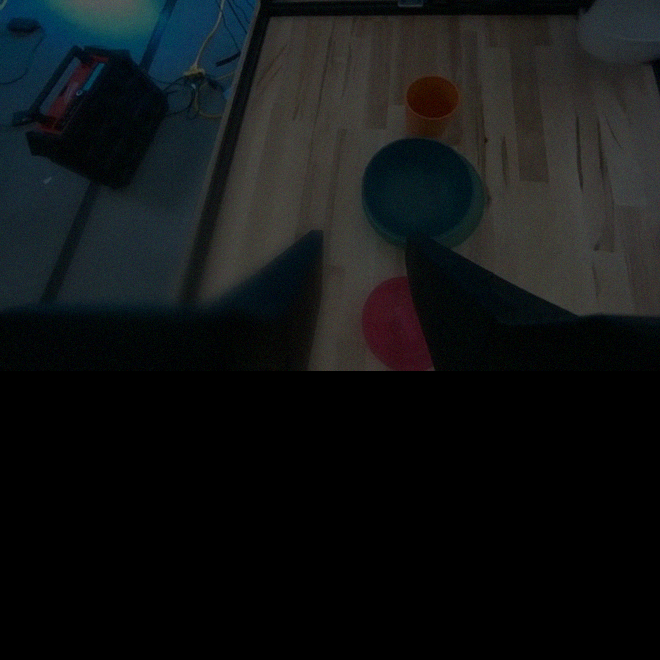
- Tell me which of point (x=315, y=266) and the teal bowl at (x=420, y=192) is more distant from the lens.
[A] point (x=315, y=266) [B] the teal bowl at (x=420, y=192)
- B
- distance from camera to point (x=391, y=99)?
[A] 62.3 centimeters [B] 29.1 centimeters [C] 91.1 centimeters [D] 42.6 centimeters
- A
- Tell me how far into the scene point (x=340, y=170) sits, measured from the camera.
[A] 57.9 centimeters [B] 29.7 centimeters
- A
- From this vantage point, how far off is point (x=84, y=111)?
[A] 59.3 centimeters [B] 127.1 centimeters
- B
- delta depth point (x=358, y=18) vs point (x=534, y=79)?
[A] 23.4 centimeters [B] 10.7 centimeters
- B
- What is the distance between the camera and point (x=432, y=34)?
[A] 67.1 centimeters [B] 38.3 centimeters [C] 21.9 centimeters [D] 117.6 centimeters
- A
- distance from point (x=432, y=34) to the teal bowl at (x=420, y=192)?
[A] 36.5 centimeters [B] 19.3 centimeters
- A
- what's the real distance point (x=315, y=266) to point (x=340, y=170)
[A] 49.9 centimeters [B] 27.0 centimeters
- A
